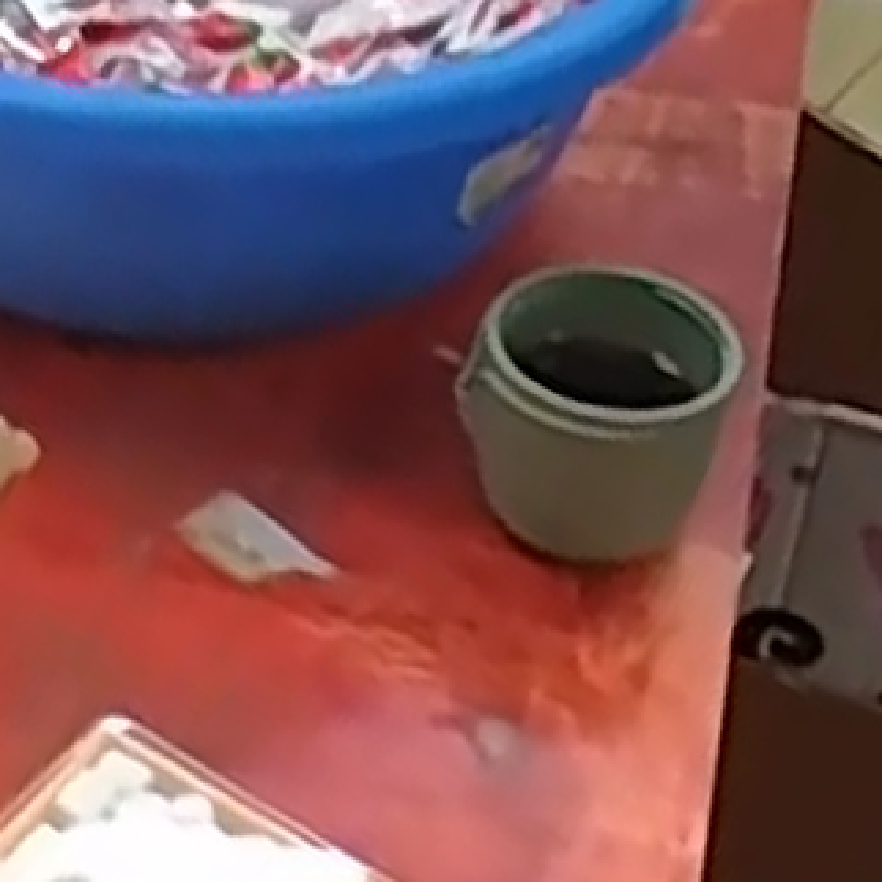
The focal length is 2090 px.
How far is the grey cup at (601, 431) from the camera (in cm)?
56.8
